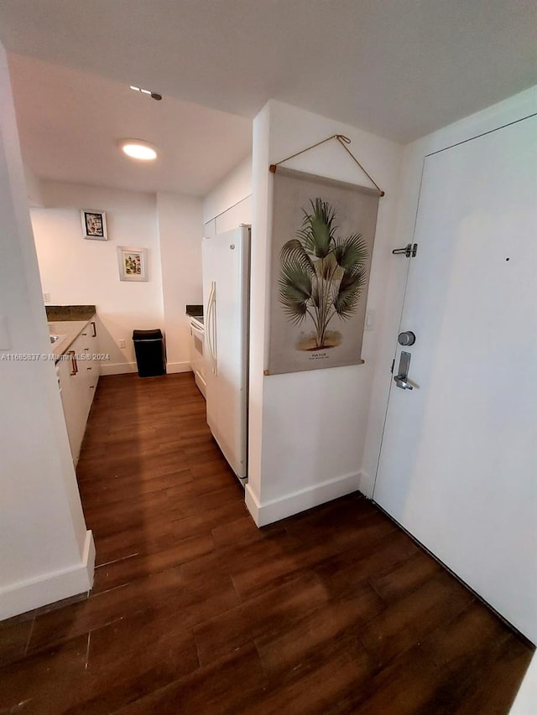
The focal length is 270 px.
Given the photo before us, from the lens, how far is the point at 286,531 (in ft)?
5.57

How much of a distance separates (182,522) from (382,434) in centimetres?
141

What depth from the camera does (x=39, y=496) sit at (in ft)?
3.82

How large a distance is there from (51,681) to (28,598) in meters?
0.36

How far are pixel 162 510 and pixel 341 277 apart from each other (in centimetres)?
185

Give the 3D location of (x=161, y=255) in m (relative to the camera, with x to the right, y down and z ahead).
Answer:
(-1.54, -1.47, 3.93)

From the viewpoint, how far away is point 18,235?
0.94 m

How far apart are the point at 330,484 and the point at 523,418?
3.82 feet

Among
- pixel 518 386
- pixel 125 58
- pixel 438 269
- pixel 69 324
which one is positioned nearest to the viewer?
pixel 125 58

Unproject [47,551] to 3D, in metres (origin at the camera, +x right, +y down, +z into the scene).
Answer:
(-1.00, 0.88, 1.23)

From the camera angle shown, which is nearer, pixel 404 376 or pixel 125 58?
pixel 125 58

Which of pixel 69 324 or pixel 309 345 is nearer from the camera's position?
pixel 309 345

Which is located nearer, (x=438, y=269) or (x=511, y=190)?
(x=511, y=190)

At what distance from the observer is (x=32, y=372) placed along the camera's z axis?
1.04m

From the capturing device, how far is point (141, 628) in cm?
120

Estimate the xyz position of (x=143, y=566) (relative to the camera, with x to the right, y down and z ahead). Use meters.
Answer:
(-0.67, 1.11, 1.46)

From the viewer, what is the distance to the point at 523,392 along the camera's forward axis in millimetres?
1169

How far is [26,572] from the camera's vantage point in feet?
3.99

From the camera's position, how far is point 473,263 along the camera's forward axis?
128 centimetres

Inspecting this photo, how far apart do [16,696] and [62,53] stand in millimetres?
2345

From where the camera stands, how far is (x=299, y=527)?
1.73 meters

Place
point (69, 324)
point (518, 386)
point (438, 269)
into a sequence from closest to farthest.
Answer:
point (518, 386), point (438, 269), point (69, 324)

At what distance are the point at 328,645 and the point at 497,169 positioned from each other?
7.13ft
